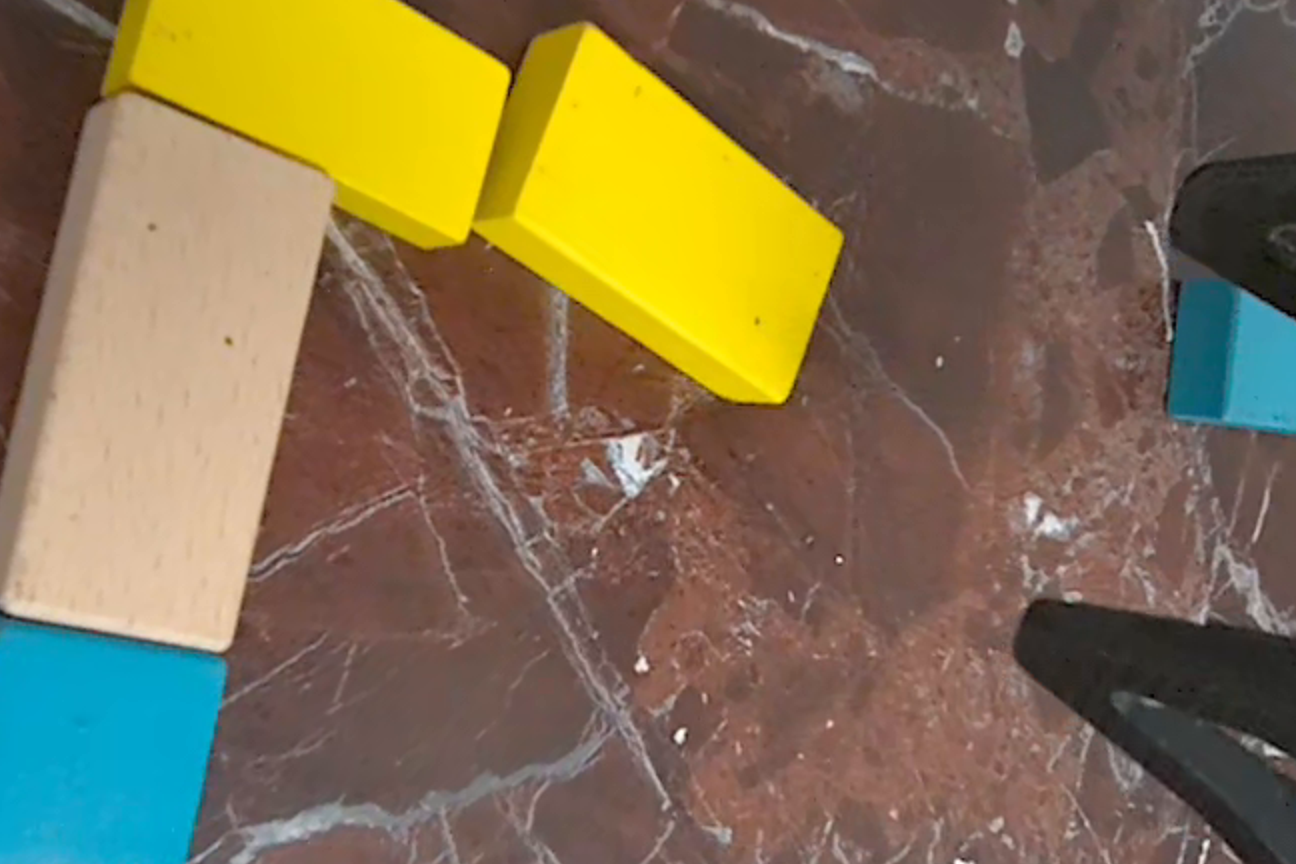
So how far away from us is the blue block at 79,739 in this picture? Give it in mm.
about 162 mm
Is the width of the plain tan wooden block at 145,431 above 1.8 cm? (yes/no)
yes
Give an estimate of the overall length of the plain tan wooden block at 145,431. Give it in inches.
about 2.3 in
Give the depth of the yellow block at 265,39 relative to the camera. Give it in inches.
about 6.7 in
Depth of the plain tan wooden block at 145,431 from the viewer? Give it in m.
about 0.163 m
